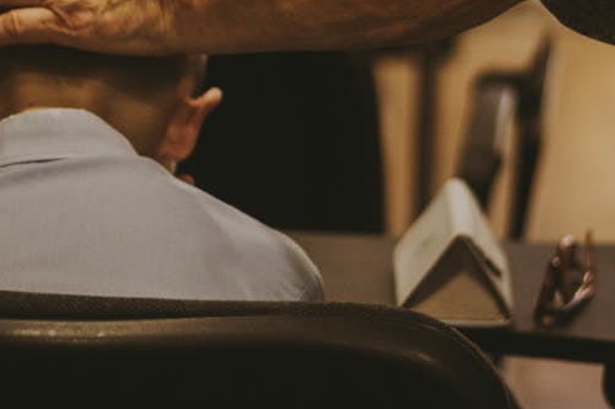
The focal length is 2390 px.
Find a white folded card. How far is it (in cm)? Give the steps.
Pixel: (454, 263)
Edge pixels: (435, 195), (473, 325)
Apparent span = sqrt((473 - 435)**2 + (325 - 195)**2) = 135 px
Actual span ~ 9.0 cm
Distance from the camera = focal length * actual span / apparent span = 2390 * 9.0 / 135 = 159.3 cm
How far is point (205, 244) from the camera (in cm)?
136.9
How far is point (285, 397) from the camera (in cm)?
115.4
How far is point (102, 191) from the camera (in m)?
1.355
